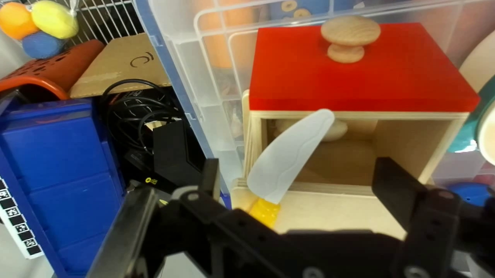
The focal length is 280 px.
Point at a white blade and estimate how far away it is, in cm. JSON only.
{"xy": [288, 158], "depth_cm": 15.8}
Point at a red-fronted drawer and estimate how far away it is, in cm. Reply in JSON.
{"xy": [340, 84], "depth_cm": 15.6}
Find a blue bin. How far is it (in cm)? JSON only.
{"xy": [58, 143], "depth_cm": 41.4}
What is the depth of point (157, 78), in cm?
47.0
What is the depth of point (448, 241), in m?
0.077
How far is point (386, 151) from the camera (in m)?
0.233
